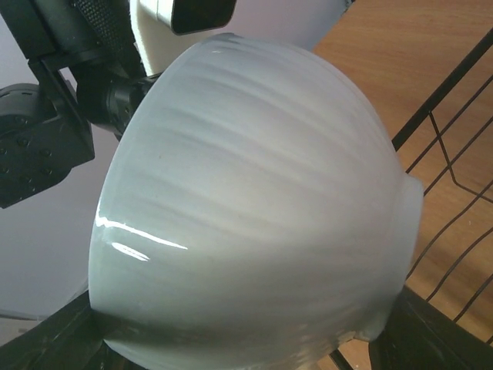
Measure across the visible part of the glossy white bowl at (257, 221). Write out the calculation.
Actual size ≈ 7.5 cm
Edge pixels: (104, 185), (413, 243)
Size in pixels = √((413 − 104)² + (243 − 185)²) = 314 px
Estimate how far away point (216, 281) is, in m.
0.06
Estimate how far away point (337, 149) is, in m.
0.07
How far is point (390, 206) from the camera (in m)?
0.08
